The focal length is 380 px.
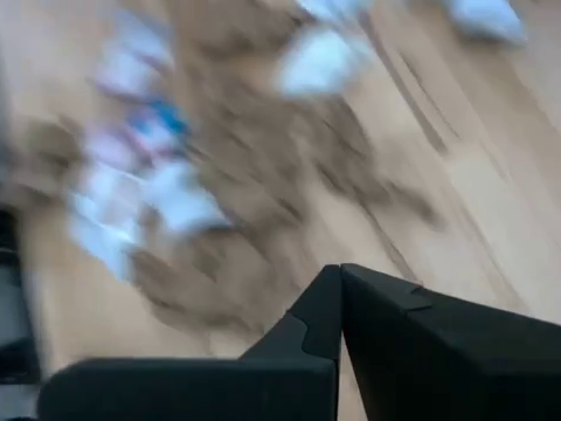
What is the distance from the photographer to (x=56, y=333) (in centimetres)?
33.5

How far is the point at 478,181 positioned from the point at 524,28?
14.1 centimetres

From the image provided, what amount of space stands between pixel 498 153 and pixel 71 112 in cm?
39.7

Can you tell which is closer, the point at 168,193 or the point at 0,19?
the point at 168,193

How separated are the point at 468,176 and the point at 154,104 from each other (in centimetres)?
26.6

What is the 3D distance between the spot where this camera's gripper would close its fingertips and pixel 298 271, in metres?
0.192

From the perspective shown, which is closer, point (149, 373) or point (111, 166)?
point (149, 373)

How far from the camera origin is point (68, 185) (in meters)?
0.346

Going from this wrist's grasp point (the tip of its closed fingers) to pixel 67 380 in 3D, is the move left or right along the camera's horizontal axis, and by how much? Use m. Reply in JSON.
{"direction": "left", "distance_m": 0.038}

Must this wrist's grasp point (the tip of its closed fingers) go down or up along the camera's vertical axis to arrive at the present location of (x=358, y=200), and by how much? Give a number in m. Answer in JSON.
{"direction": "up", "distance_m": 0.028}

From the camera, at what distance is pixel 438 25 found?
32.1 centimetres

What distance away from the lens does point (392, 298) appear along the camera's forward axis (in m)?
0.071

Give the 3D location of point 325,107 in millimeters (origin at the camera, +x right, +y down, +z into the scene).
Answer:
(39, -89, 326)

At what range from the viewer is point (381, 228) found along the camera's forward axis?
0.291m

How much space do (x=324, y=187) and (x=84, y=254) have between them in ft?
0.727

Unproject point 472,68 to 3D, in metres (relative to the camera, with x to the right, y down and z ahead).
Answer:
(0.160, -0.118, 0.304)

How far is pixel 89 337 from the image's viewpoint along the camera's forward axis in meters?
0.326

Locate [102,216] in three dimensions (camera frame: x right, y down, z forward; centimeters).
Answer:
(-14.7, 0.5, 32.2)

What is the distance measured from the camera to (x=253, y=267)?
0.905 ft

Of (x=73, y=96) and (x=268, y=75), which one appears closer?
(x=268, y=75)

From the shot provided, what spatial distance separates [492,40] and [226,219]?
0.871 feet

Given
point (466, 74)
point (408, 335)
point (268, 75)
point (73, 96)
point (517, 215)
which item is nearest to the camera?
point (408, 335)

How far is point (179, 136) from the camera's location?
326 mm

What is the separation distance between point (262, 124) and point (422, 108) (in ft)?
0.437

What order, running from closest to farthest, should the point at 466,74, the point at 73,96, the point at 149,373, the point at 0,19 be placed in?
the point at 149,373 < the point at 466,74 < the point at 73,96 < the point at 0,19

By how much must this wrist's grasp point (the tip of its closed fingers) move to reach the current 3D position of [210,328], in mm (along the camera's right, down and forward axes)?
(-68, 65, 169)

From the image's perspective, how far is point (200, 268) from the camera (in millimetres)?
292
